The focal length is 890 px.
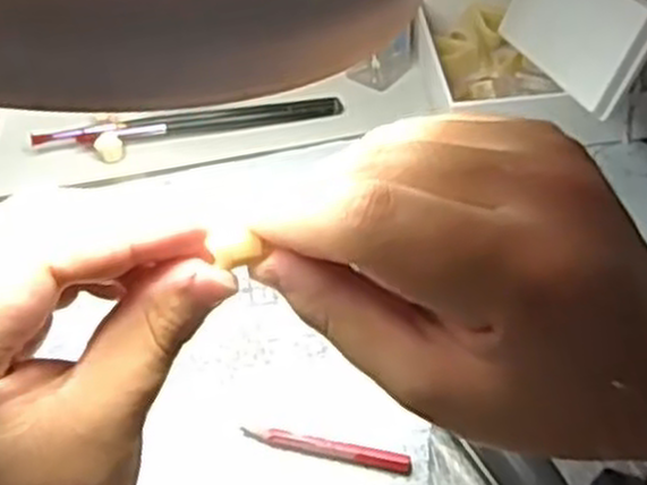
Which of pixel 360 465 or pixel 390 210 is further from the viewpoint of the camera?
pixel 360 465

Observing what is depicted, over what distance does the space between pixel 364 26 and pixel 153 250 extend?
7.6cm

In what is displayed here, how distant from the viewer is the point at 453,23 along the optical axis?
590mm

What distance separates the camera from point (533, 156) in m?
0.213

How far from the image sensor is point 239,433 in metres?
0.403

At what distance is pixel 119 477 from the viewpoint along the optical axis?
229 millimetres

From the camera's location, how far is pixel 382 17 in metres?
0.216

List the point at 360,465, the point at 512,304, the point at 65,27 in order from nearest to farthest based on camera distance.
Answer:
the point at 65,27, the point at 512,304, the point at 360,465

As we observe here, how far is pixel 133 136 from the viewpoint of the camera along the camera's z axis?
55.1 cm

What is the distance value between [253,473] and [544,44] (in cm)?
29.6

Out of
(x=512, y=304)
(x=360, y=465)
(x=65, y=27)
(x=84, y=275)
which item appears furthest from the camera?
(x=360, y=465)

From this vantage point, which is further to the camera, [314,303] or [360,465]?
[360,465]

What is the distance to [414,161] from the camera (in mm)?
213

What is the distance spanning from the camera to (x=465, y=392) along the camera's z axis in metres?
0.220

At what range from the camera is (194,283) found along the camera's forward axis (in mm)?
230

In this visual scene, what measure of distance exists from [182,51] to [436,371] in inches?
3.97

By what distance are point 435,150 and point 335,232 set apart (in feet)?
0.111

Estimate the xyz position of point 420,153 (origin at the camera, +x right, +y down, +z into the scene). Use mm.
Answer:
(24, -22, 215)

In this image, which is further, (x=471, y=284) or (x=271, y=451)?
(x=271, y=451)

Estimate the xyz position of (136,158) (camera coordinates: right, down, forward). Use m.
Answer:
(-0.116, -0.053, 0.553)

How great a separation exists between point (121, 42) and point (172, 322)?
83 mm

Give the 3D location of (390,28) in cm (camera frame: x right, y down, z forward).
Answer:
(1.7, -5.3, 22.0)
